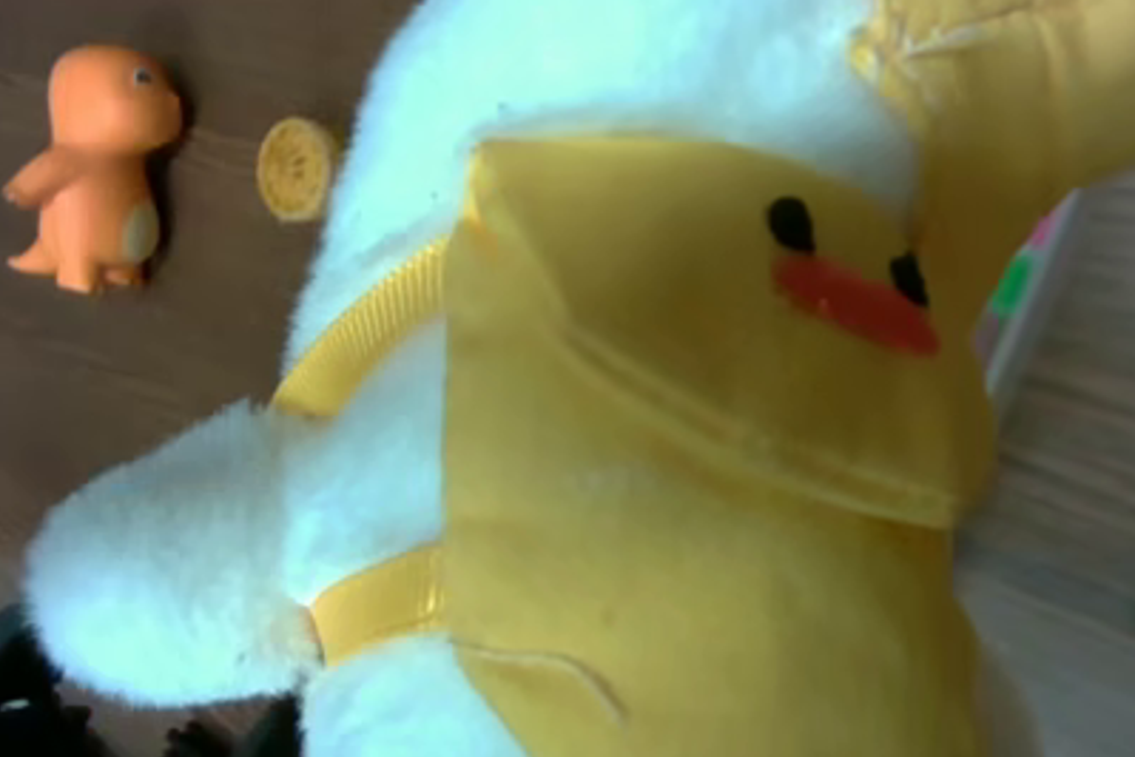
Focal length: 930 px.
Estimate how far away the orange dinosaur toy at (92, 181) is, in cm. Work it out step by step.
Actual size ≈ 13.9 cm
Opposite edges: (56, 279), (140, 55)
Size in pixels = √((140 - 56)² + (279 - 55)²) = 239 px
Depth = focal length · actual size / size in pixels = 930 · 13.9 / 239 = 54.1 cm
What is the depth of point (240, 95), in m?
0.526
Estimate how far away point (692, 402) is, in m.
0.069
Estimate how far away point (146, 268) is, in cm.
58.4
